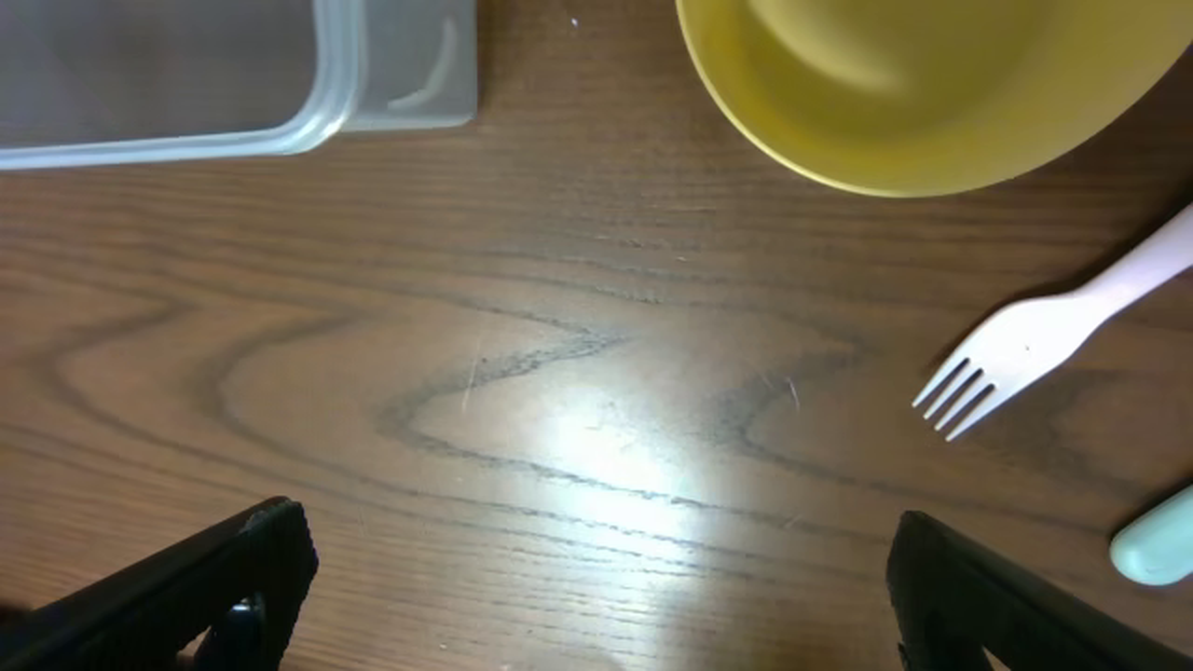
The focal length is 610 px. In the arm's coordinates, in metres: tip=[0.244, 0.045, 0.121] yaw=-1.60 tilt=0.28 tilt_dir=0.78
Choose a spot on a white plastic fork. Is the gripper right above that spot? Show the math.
White plastic fork: pixel (1033, 334)
Going straight down, the gripper lands at: (667, 344)
Offset right in the image ≈ 0.117 m
Offset up in the image ≈ 0.011 m
Image right, in the arm's axes = (cos(yaw), sin(yaw)) = (cos(-1.60), sin(-1.60)) = (-0.029, -1.000)
Image up, in the arm's axes = (-sin(yaw), cos(yaw)) = (1.000, -0.029)
Move = offset right × image right + offset up × image up = 0.117 × (-0.029, -1.000) + 0.011 × (1.000, -0.029) = (0.008, -0.117) m
New position = tip + move = (0.244, 0.045) + (0.008, -0.117) = (0.252, -0.072) m
Distance to move = √(0.008² + (-0.117)²) = 0.117 m
Lined up (within 0.02 m)? 0.117 ≥ 0.02, so no
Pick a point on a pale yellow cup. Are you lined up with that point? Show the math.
Pale yellow cup: pixel (905, 95)
Going straight down, the gripper lands at: (667, 344)
Offset right in the image ≈ 0.071 m
Offset up in the image ≈ 0.083 m
Image right, in the arm's axes = (cos(yaw), sin(yaw)) = (cos(-1.60), sin(-1.60)) = (-0.029, -1.000)
Image up, in the arm's axes = (-sin(yaw), cos(yaw)) = (1.000, -0.029)
Move = offset right × image right + offset up × image up = 0.071 × (-0.029, -1.000) + 0.083 × (1.000, -0.029) = (0.081, -0.073) m
New position = tip + move = (0.244, 0.045) + (0.081, -0.073) = (0.325, -0.028) m
Distance to move = √(0.081² + (-0.073)²) = 0.109 m
Lined up (within 0.02 m)? 0.109 ≥ 0.02, so no
